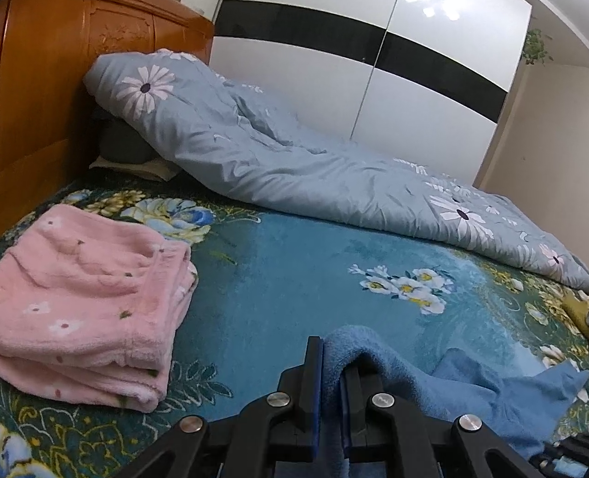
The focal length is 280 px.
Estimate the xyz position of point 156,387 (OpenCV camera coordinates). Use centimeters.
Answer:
(-12.6, 12.5, 20.1)

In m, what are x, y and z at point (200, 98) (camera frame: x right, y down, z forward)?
(-0.241, -0.353, 0.615)

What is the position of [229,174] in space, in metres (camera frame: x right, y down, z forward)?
(-0.139, -0.139, 0.582)

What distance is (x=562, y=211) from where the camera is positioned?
1.68 metres

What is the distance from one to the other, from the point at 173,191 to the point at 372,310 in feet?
1.63

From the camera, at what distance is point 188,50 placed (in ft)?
3.23

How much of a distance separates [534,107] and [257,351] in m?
3.65

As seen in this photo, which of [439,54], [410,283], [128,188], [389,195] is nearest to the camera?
[410,283]

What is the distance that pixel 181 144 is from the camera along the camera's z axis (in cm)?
54.1

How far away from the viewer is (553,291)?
61.1 cm

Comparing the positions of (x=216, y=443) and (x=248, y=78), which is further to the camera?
(x=248, y=78)

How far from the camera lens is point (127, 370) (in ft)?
0.64

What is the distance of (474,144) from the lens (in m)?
1.67

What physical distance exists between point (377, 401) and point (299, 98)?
1.81 meters

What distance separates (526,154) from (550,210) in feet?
2.58

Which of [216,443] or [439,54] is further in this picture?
[439,54]

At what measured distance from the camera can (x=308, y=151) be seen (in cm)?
91.0

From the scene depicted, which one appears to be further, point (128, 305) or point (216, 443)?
point (128, 305)

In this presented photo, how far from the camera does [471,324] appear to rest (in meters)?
0.41

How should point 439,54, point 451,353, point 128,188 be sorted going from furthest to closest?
point 439,54 > point 128,188 > point 451,353

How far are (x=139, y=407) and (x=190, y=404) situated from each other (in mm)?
51

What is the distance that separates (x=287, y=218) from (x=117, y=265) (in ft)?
1.29

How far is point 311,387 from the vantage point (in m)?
0.08
